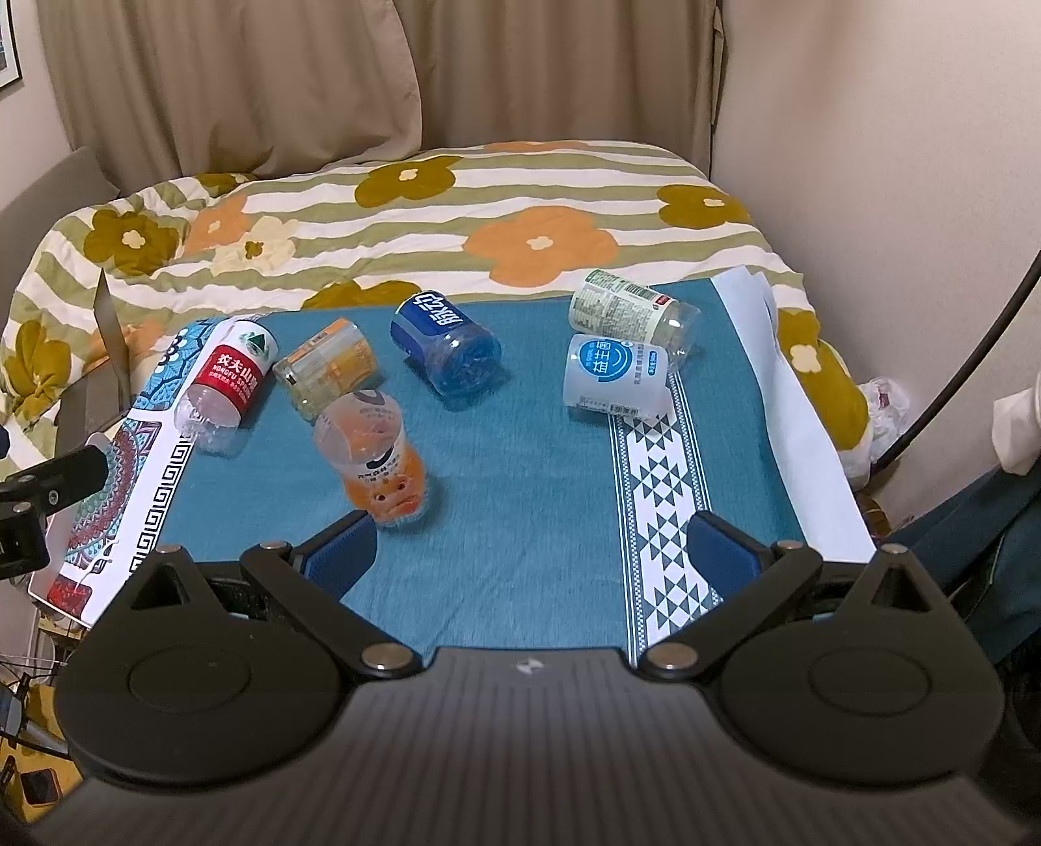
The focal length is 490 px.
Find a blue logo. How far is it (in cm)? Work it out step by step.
Pixel: (609, 359)
Edge pixels: (579, 360), (632, 360)
Span in the image = 632 - 579 = 53 px
Real span ≈ 3.9 cm
Distance from the camera = focal length · real span / span in the image = 490 · 3.9 / 53 = 36.1 cm
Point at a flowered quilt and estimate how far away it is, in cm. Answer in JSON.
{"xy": [518, 218], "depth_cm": 94.8}
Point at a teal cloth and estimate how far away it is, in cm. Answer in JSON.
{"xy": [514, 553], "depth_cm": 31.8}
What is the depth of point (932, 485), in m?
0.60
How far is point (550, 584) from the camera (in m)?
0.30
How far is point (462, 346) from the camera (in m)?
0.37
